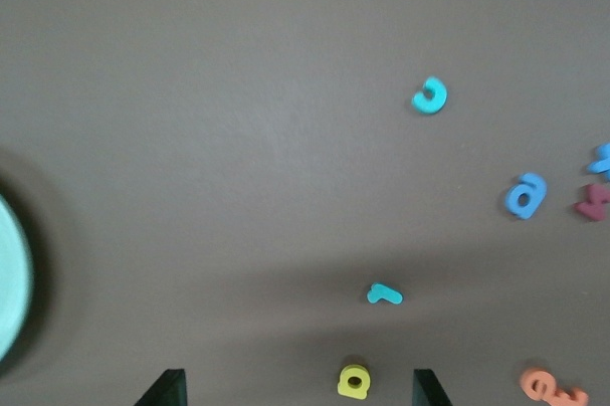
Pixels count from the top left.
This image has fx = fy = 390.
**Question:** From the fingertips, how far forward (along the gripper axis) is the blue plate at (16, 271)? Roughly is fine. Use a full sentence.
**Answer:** Along where the gripper points, the separation between its tips and the blue plate at (16, 271) is 5 in.

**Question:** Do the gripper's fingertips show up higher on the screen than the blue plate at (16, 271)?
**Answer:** Nope.

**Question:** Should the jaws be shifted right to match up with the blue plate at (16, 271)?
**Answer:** nope

